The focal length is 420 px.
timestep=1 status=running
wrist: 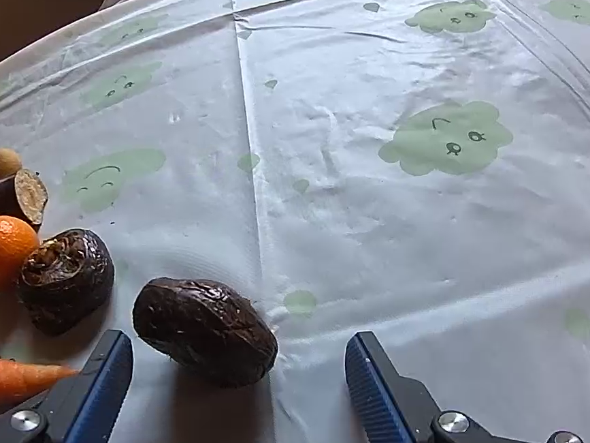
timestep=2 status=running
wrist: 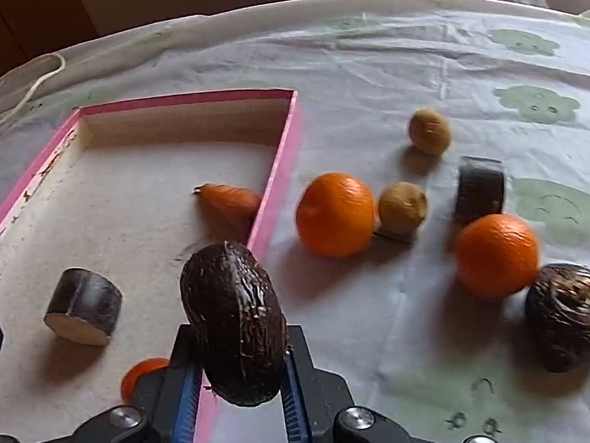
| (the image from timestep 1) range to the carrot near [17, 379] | 14.2 cm |
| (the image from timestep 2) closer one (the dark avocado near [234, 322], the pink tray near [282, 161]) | the dark avocado |
